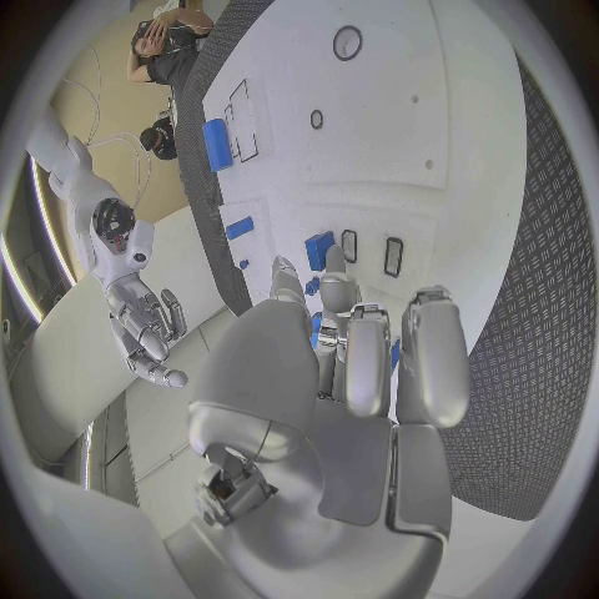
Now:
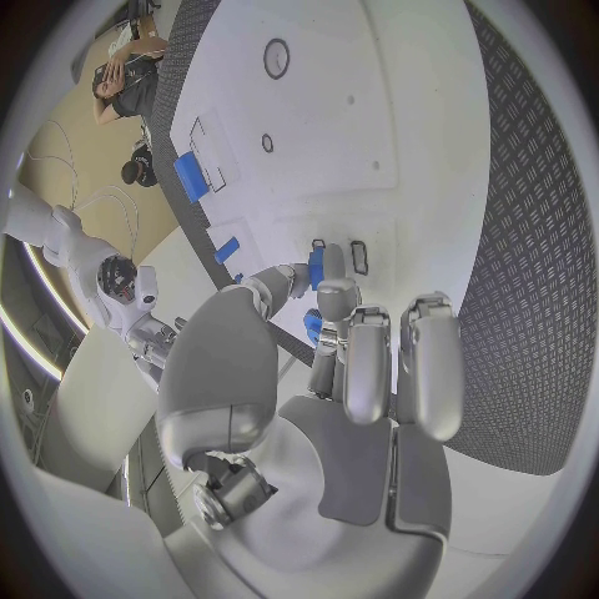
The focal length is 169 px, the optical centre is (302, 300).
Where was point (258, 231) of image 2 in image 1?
[280, 214]
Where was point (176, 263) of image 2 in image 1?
[176, 243]
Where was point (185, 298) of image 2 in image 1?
[178, 281]
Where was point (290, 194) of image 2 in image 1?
[329, 176]
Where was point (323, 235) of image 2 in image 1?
[357, 226]
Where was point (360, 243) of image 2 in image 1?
[397, 241]
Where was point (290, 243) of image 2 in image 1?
[314, 232]
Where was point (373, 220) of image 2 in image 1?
[415, 219]
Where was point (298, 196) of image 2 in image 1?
[338, 180]
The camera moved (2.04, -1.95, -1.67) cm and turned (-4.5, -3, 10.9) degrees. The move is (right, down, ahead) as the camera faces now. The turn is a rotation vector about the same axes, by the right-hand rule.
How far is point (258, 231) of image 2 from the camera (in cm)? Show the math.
In image 1: (280, 214)
Lens distortion: too large to triangulate
Depth by eye: about 19.1 cm
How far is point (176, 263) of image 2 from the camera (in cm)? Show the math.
In image 1: (176, 243)
Lens distortion: too large to triangulate
Depth by eye: about 111.8 cm
